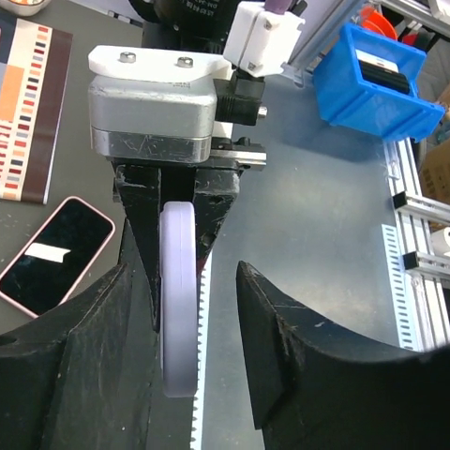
### How far ahead of the fingertips is the pink-cased phone located at (18, 305), measured along the gripper's pointing direction?
a: 3.1cm b: 20.5cm c: 5.9cm d: 11.0cm
d

